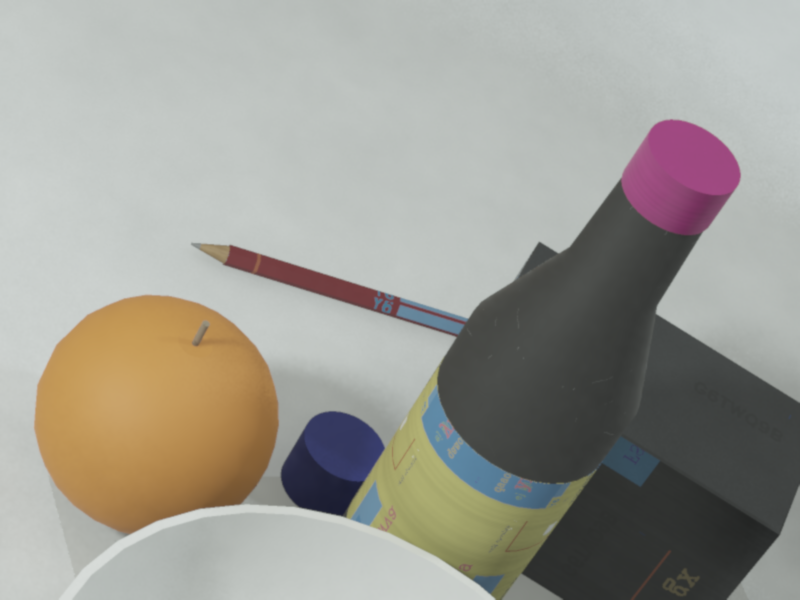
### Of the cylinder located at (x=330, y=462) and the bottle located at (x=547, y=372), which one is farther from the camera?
the cylinder

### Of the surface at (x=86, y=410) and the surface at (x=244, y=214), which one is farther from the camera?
the surface at (x=244, y=214)

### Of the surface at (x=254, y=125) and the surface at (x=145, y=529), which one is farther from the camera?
the surface at (x=254, y=125)

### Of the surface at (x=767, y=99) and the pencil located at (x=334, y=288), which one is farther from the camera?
the surface at (x=767, y=99)

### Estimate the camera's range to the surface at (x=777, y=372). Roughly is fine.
~1071 millimeters

